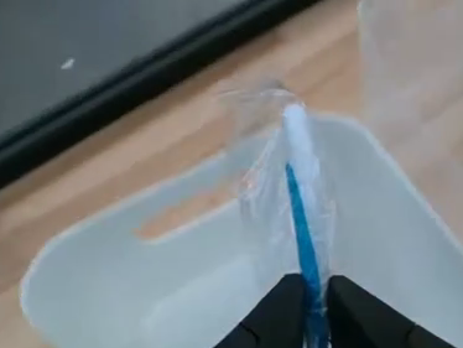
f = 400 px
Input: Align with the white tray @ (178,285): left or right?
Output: Left
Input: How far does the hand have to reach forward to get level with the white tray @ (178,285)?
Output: 0.087 meters
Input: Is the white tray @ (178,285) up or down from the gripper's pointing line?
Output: Down
